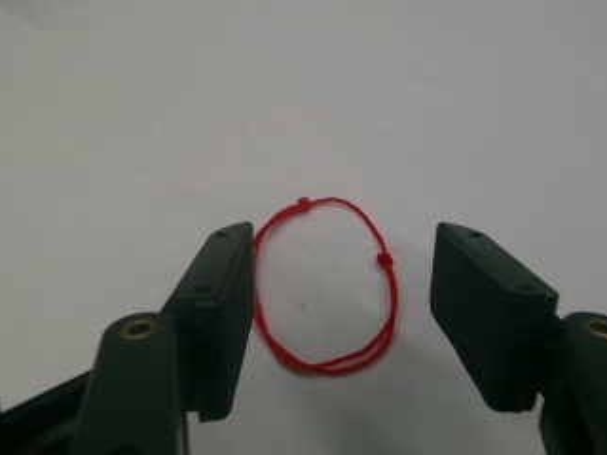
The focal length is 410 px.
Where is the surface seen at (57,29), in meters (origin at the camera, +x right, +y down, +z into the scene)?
(-0.127, -0.103, 0.213)

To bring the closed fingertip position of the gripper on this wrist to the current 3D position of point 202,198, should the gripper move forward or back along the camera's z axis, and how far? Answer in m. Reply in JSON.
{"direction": "forward", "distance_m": 0.037}

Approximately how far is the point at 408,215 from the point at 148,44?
0.510 ft

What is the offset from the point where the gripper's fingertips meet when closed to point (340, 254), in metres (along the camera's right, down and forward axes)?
(0.002, 0.003, 0.023)

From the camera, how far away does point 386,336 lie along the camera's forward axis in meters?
0.12

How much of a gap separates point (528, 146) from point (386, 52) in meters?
0.08

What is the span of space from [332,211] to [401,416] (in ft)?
0.23

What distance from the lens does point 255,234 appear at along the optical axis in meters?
0.14

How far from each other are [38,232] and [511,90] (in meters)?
0.20

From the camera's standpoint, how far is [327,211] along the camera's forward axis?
145 millimetres

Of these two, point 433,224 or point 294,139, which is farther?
point 294,139

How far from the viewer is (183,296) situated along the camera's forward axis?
6.8cm

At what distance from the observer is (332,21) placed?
217 millimetres

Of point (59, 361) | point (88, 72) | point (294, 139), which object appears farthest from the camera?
point (88, 72)

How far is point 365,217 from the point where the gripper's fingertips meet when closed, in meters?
0.04

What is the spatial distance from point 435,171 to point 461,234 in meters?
0.07

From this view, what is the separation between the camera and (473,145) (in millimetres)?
164

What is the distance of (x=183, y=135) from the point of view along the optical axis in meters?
0.17

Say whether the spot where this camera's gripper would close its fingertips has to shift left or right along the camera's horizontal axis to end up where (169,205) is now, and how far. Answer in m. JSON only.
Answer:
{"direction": "left", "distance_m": 0.058}

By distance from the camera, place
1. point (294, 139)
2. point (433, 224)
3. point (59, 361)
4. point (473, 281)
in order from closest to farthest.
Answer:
point (473, 281) → point (59, 361) → point (433, 224) → point (294, 139)

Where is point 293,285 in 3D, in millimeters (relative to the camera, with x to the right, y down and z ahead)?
(-3, 18, 129)

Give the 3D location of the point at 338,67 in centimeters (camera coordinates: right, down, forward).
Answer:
(1.7, -7.6, 19.4)

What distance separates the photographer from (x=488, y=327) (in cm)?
7.5

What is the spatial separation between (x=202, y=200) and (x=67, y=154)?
0.198ft

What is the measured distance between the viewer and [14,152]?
6.38 inches

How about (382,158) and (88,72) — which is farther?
(88,72)

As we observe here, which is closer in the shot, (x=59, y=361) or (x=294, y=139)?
(x=59, y=361)
